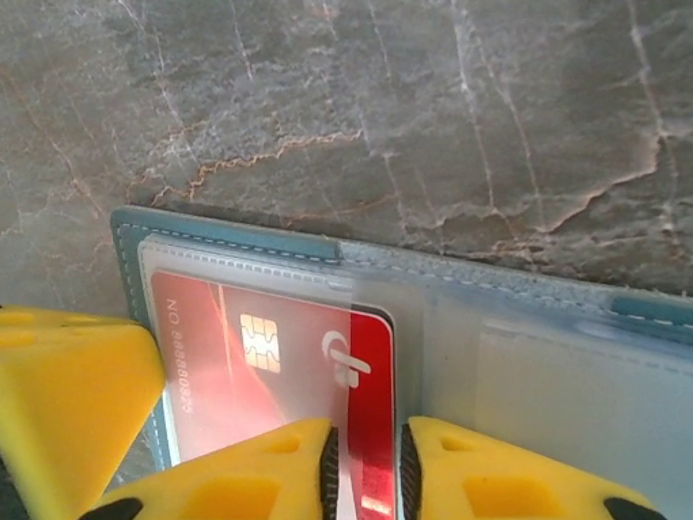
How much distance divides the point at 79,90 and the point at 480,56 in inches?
3.36

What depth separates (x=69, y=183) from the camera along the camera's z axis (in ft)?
0.410

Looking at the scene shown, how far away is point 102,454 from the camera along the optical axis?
0.101 metres

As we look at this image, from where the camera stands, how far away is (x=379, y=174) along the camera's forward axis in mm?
84

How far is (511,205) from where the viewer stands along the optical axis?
7.5 cm

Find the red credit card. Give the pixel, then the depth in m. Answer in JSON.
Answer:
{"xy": [268, 367], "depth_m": 0.100}

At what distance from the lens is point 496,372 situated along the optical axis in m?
0.079

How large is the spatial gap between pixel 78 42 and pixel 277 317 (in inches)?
2.72

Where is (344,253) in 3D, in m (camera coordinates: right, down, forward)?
(0.000, -0.001, 0.091)

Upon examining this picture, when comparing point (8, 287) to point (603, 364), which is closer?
point (603, 364)

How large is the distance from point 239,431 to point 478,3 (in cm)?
9.0

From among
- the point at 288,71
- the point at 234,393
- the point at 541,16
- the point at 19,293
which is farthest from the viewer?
the point at 19,293

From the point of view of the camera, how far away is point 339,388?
0.093 m

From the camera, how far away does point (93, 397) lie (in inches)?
3.94

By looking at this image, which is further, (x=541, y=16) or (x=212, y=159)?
(x=212, y=159)

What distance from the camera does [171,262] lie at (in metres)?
0.107

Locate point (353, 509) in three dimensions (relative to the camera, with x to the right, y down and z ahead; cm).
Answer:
(0.2, 4.7, 10.1)

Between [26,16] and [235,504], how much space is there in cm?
10.6
